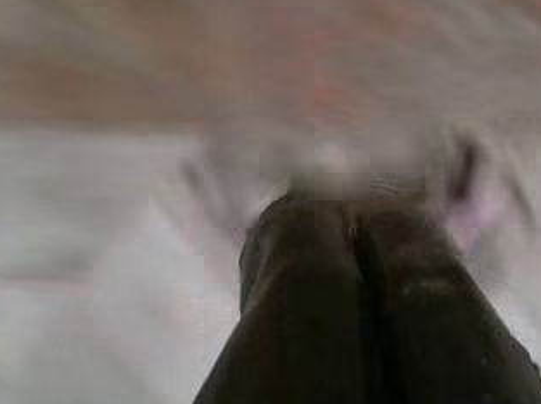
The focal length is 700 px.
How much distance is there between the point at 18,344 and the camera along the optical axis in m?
0.66

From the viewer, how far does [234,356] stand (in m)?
0.06

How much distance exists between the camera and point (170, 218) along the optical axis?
686 millimetres

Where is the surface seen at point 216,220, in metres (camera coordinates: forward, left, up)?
(0.689, 0.053, -0.017)

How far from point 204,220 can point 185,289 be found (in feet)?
0.23

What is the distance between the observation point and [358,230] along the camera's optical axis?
85 mm

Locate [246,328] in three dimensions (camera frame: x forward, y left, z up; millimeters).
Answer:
(66, 2, -12)

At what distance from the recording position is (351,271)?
2.84 inches

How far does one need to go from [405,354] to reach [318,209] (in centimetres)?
2.7

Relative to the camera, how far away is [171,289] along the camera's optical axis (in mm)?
678

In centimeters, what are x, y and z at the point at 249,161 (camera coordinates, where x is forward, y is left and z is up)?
(69.7, 2.1, 4.2)

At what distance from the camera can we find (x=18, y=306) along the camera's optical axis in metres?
0.67

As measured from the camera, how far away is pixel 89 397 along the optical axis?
0.66 meters

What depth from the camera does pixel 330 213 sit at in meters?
0.09
